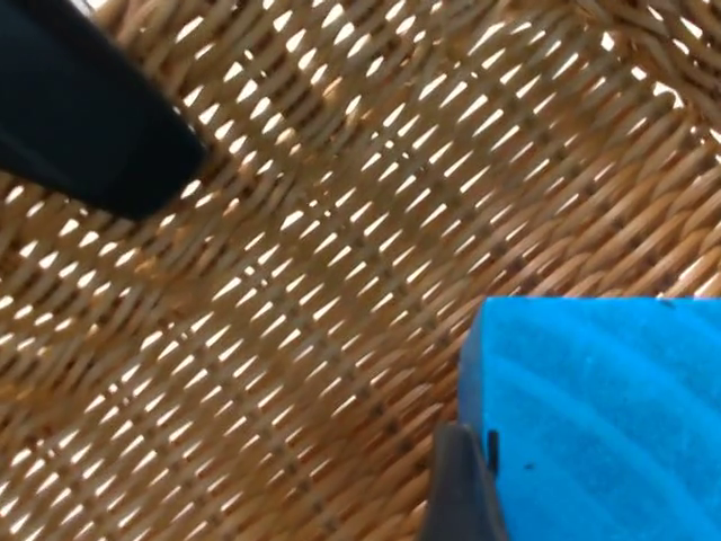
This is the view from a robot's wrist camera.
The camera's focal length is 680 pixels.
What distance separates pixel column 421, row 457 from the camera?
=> Roughly 0.184 meters.
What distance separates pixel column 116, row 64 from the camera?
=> Roughly 0.134 meters.
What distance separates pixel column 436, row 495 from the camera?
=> Roughly 0.092 meters.
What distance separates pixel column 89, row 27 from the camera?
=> Roughly 0.129 meters.
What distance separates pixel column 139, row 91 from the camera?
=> Roughly 0.139 meters.
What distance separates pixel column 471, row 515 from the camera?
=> Roughly 0.087 meters.
